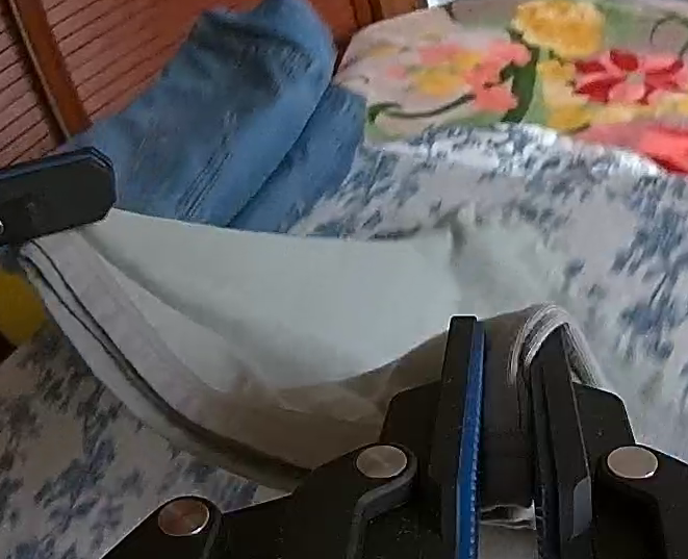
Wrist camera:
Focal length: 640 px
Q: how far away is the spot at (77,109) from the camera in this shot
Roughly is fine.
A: About 87 cm
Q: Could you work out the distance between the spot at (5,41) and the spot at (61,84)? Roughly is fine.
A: About 11 cm
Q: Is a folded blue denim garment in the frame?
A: Yes
